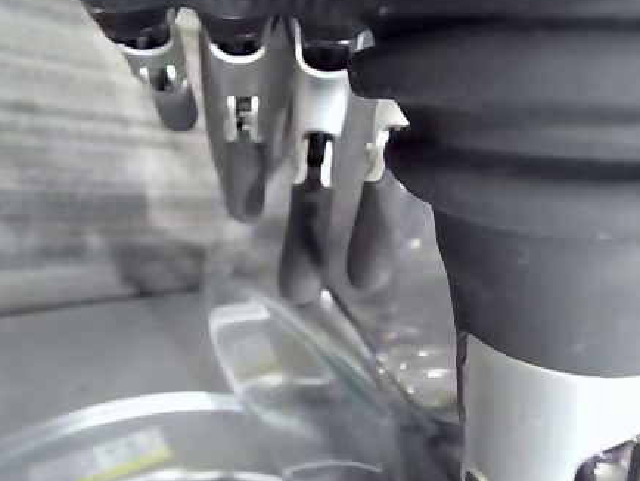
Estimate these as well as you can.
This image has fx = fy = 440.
The range offset of point 28,177 beyond point 229,161 is 26.5 cm.
The range offset of point 87,239 beyond point 556,403 is 42.0 cm.
The range offset of point 99,220 beyond point 127,362 is 8.0 cm.
